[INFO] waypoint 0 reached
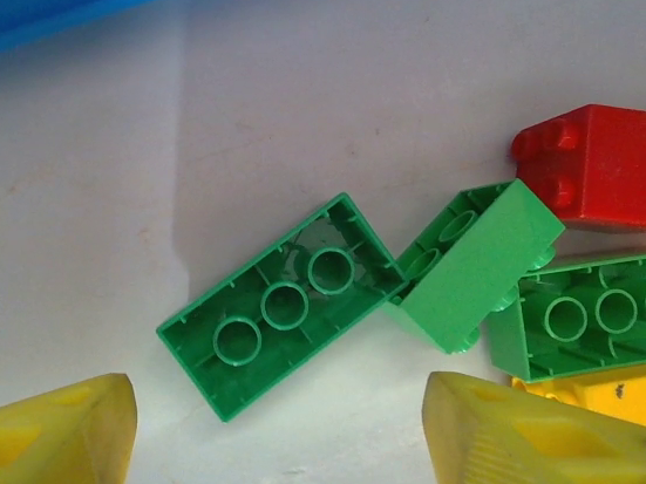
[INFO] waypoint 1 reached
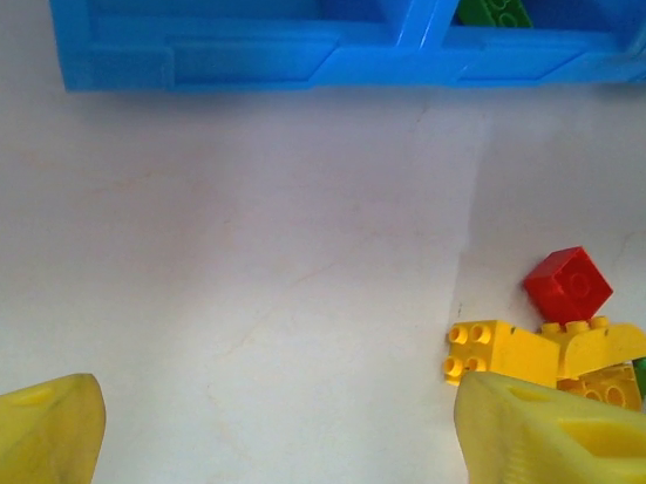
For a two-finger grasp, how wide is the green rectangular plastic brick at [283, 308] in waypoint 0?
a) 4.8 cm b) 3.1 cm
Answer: b
